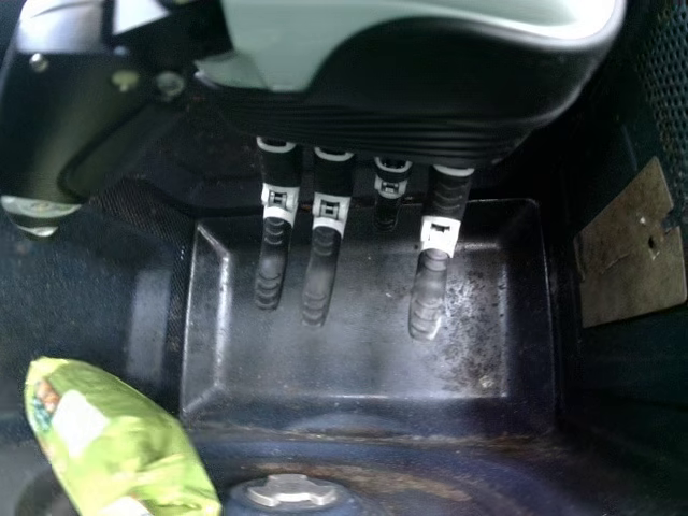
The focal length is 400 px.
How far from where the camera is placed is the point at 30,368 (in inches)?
6.74

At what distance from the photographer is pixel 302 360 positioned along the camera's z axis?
0.321m

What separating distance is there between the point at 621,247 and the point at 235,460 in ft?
0.798

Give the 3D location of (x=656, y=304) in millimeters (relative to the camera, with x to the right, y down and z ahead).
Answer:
(111, 21, 135)

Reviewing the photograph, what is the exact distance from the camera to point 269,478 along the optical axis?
6.43 inches

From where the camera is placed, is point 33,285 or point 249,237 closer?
point 33,285

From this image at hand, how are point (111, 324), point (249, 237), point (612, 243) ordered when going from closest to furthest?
point (612, 243), point (111, 324), point (249, 237)

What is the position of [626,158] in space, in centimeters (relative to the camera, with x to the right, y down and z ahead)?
(11.0, -4.1, 15.2)

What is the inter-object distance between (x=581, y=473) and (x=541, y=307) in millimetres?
144

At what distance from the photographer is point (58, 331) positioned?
0.659 feet

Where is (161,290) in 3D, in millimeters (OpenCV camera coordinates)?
(-173, 32, 301)

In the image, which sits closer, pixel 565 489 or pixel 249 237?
pixel 565 489

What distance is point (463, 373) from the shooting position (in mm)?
301

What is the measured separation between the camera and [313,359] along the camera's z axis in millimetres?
320

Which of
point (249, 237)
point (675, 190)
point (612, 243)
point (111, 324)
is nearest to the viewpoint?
point (675, 190)

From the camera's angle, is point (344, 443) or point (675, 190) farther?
point (344, 443)

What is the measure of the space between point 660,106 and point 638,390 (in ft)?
0.386

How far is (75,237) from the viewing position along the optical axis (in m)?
0.218

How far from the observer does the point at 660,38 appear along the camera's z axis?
0.109m

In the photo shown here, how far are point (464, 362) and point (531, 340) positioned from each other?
2.15 inches

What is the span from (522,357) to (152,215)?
307mm

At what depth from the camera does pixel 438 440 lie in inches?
10.47

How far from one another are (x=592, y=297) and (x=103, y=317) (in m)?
0.312
